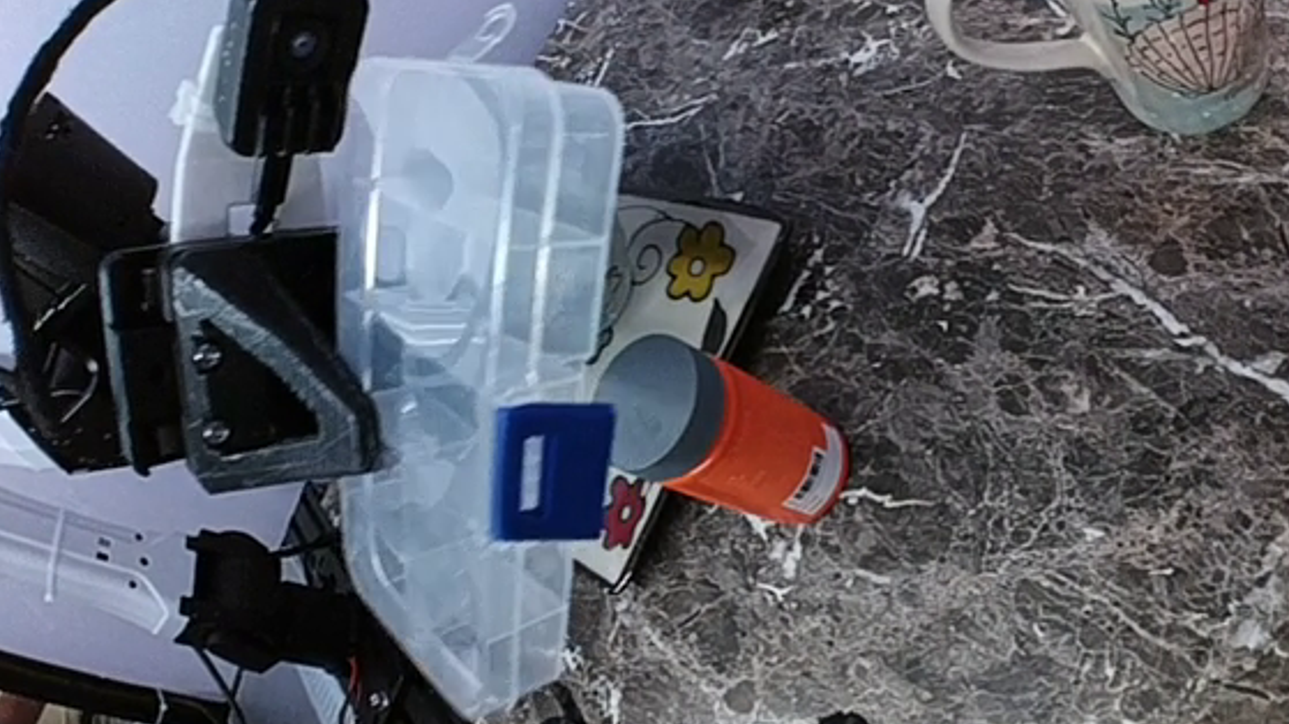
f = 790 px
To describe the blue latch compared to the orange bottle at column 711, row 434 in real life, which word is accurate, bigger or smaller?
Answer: smaller
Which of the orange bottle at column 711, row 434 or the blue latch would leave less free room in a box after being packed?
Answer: the orange bottle
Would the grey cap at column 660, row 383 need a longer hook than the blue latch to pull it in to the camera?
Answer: yes
